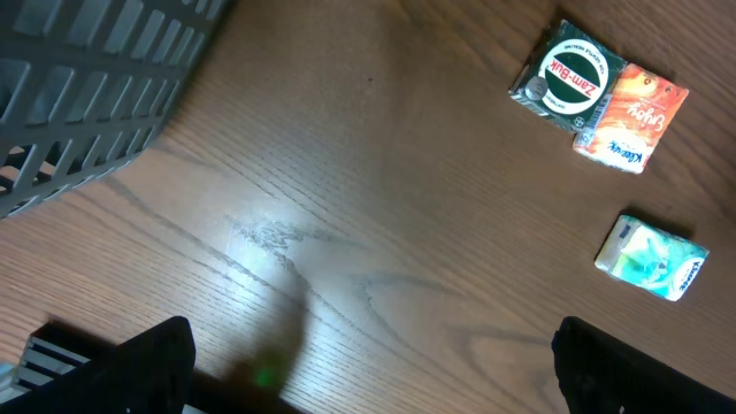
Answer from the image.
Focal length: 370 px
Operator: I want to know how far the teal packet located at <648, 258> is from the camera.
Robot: 12.5 in.
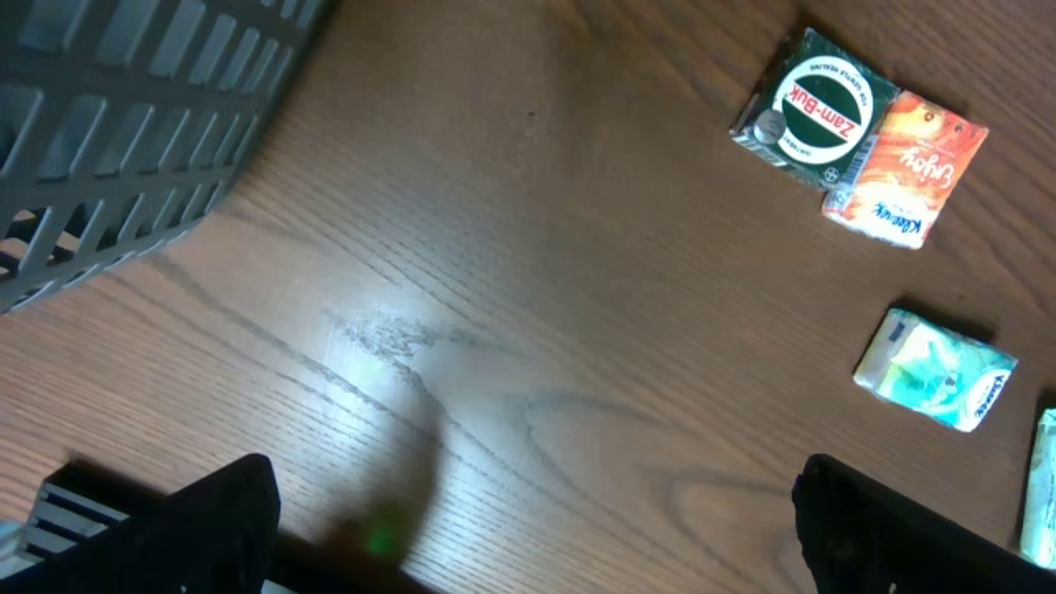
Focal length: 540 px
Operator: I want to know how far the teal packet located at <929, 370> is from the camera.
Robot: 12.5 in.
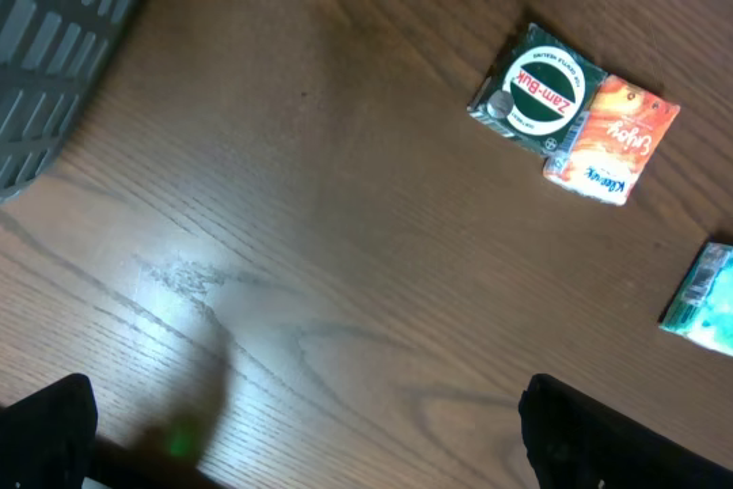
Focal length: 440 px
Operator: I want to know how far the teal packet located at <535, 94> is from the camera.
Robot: 11.3 in.
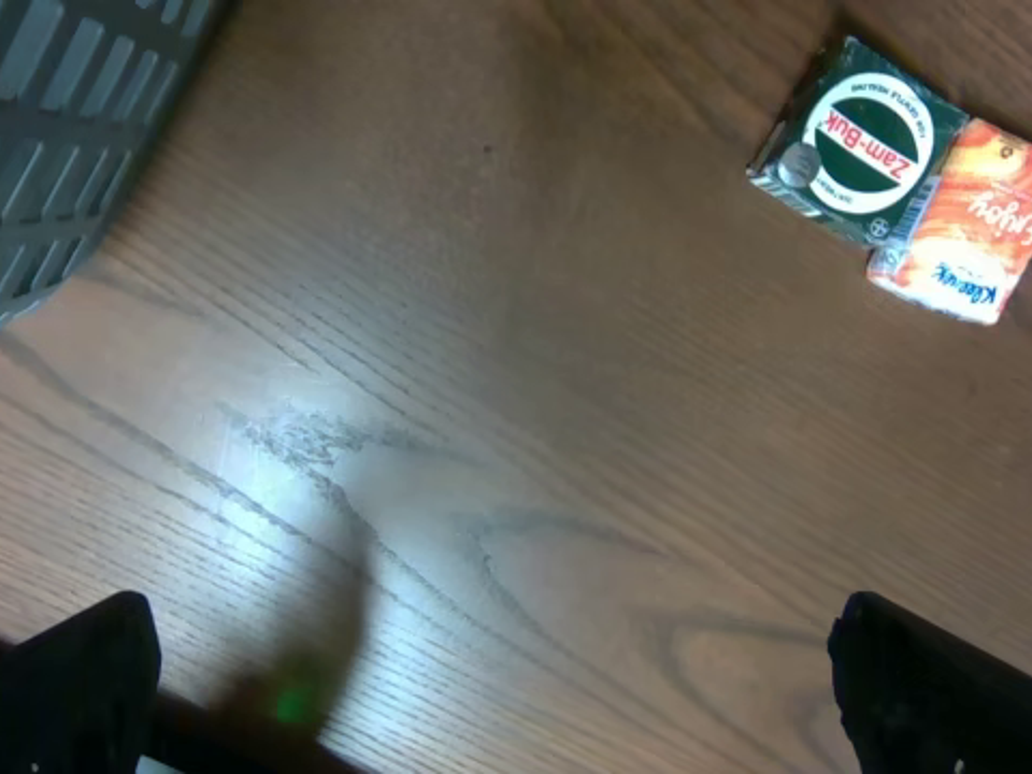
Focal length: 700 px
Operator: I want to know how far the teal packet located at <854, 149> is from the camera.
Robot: 11.3 in.
